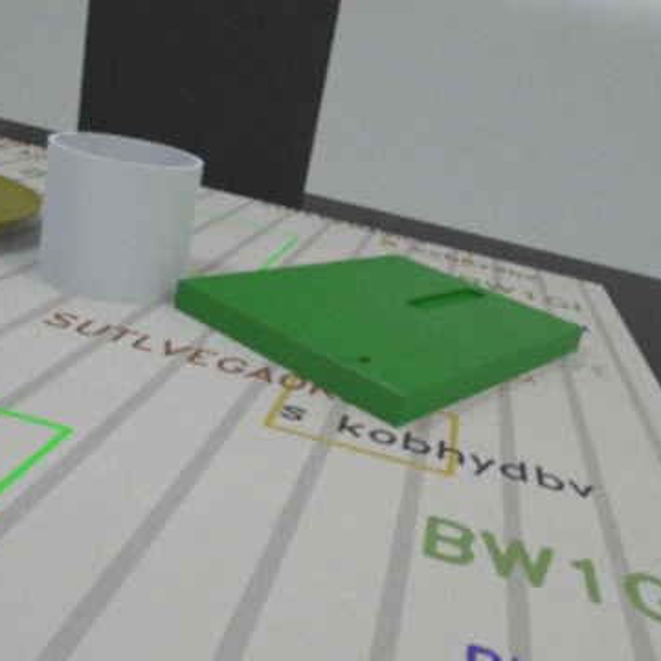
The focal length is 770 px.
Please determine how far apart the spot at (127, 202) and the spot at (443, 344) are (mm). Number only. 180
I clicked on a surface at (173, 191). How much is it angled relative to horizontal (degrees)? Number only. 90
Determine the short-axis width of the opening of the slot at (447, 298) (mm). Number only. 17
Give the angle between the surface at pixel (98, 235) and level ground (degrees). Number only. 90
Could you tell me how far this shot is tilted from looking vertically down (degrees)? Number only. 70
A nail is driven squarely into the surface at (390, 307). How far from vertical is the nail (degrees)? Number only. 0
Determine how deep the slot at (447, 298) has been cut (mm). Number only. 5
